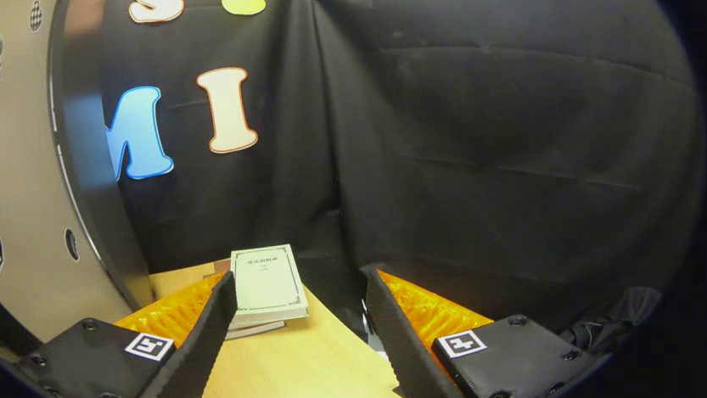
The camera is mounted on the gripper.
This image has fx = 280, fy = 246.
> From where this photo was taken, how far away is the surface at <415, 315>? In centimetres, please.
10.8 centimetres.
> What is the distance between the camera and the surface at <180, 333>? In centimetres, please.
7.8 centimetres.
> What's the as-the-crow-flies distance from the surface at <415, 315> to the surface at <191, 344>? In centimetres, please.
9.1 centimetres.
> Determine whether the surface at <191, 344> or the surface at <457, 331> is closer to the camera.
The surface at <191, 344>.
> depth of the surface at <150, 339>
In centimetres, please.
6.2 centimetres.
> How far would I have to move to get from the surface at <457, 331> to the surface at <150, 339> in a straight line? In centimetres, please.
11.5 centimetres.
